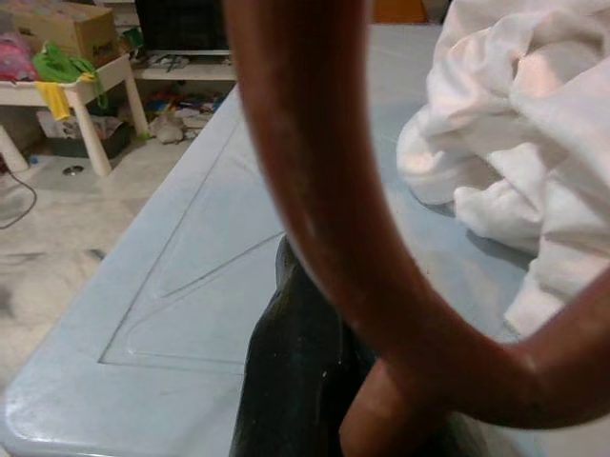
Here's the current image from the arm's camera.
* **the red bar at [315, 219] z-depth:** 5.2 centimetres
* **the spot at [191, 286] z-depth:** 15.6 centimetres
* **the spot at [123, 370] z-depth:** 12.7 centimetres
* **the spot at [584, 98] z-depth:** 11.6 centimetres
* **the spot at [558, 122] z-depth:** 12.5 centimetres
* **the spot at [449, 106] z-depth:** 17.2 centimetres
